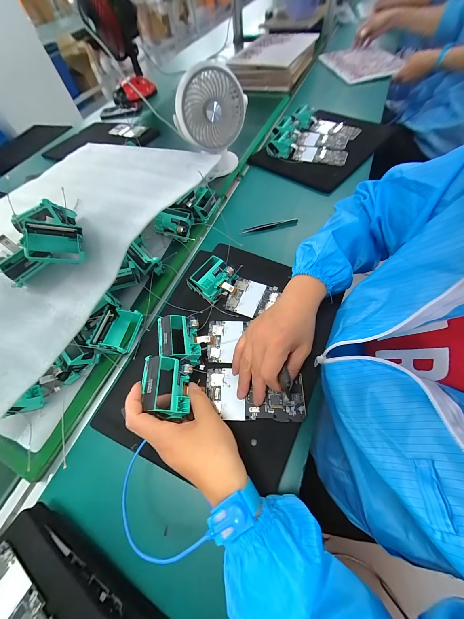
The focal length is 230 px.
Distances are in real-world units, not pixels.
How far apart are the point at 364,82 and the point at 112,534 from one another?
1.477 meters

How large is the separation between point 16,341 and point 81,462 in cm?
18.5

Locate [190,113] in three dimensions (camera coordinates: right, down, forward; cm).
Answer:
(-8.8, -41.7, 49.4)

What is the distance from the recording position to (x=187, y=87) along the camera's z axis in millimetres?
438

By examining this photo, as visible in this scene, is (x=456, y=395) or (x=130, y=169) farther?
(x=130, y=169)

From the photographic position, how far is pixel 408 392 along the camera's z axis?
199 millimetres

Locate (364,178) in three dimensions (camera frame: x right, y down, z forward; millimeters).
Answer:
(367, -363, 642)

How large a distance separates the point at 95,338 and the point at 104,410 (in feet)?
0.350

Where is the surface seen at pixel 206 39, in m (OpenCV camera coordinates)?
(-0.188, -2.012, 1.726)

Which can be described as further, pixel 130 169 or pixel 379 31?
pixel 379 31

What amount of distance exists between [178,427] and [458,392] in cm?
23.9

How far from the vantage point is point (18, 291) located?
36.4 centimetres

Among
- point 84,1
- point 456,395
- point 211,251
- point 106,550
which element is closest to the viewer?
point 456,395

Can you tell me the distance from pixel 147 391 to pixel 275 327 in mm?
161

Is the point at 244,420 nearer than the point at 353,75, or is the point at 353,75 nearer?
the point at 244,420

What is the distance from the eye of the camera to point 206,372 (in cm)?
33.0

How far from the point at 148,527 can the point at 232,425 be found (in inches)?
5.80

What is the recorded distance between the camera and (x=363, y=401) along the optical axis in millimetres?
225

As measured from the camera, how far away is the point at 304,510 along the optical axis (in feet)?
0.704

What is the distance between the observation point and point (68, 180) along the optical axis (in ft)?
1.633

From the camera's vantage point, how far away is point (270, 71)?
0.885 metres

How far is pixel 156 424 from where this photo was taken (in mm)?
232

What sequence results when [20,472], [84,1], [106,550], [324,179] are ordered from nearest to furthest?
[106,550] < [20,472] < [324,179] < [84,1]
